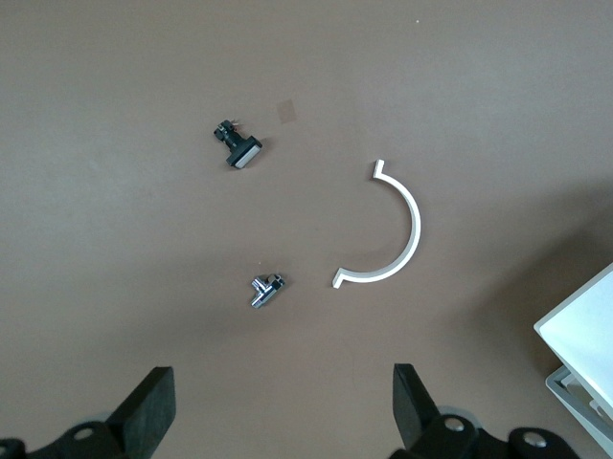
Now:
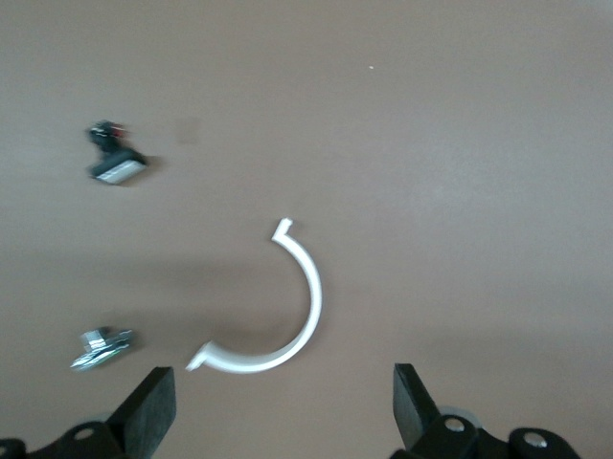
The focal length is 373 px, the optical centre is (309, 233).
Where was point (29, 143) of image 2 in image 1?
[173, 153]
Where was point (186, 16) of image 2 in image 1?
[264, 21]
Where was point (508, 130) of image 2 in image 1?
[541, 42]
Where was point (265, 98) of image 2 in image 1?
[341, 70]
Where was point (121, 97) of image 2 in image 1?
[230, 99]
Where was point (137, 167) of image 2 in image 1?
[256, 150]
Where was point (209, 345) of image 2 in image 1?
[341, 270]
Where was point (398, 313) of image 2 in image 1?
[480, 210]
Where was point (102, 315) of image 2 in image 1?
[260, 265]
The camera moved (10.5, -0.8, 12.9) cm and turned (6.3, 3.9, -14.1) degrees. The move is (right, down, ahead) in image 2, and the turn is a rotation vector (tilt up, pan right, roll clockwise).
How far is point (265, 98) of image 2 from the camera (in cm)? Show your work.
Same point in image 1: (341, 70)
Lens distortion: small
Without the rotation = (341, 70) rotated by (-6.3, -3.9, 14.1) degrees = (347, 126)
Parallax in x = 347 − 265 = 82 px
Pixels from centre = 347 − 309 = 38 px
Depth = (focal length × move right − pixels from centre × move ahead) / parallax = (373 × 10.5 − 38 × 12.9) / 82 = (3916.5 − 490.2) / 82 = 3426.3 / 82 = 41.8 cm
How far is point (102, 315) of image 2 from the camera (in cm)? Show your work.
Same point in image 1: (260, 265)
Lens distortion: small
Without the rotation = (260, 265) rotated by (-6.3, -3.9, 14.1) degrees = (222, 291)
Parallax in x = 222 − 102 = 120 px
Pixels from centre = 222 − 309 = -87 px
Depth = (focal length × move right − pixels from centre × move ahead) / parallax = (373 × 10.5 − (-87) × 12.9) / 120 = (3916.5 − (-1122.3)) / 120 = 5038.8 / 120 = 42.0 cm
